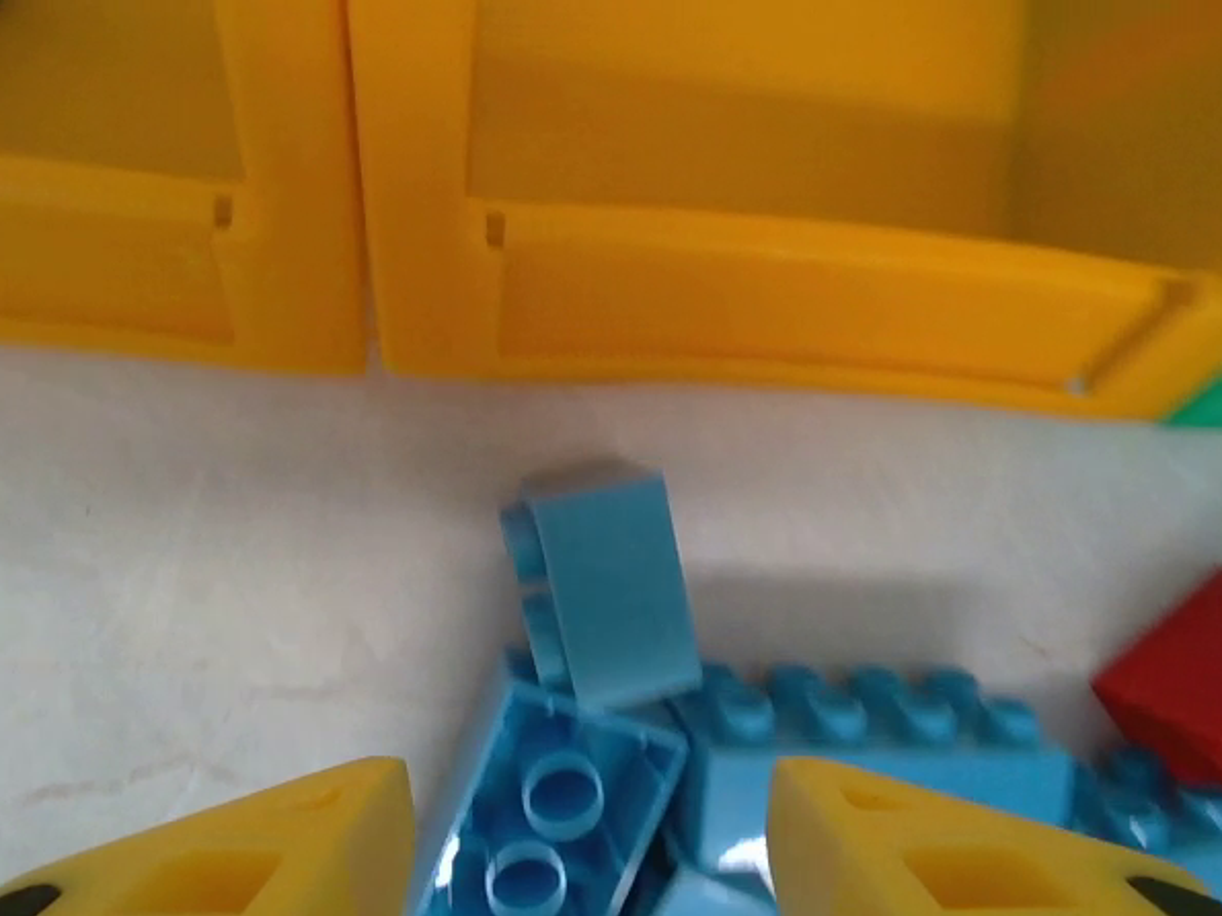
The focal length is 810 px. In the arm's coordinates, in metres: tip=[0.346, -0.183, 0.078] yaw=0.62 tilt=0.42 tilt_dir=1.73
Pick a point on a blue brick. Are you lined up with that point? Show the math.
Blue brick: pixel (592, 549)
Where the gripper would land: (549, 708)
Gap right in the image ~ 0.005 m
Gap up in the image ~ 0.026 m
Image right, in the arm's axes = (cos(yaw), sin(yaw)) = (cos(0.62), sin(0.62)) = (0.814, 0.581)
Image up, in the arm's axes = (-sin(yaw), cos(yaw)) = (-0.581, 0.814)
Move = gap right * image right + gap up * image up = 0.005 * (0.814, 0.581) + 0.026 * (-0.581, 0.814) = (-0.011, 0.024) m
Target = tip + move = (0.346, -0.183) + (-0.011, 0.024) = (0.335, -0.159) m
Distance to move = sqrt((-0.011)**2 + 0.024**2) = 0.026 m
Lined up (within 0.02 m)? 0.026 >= 0.02, so no
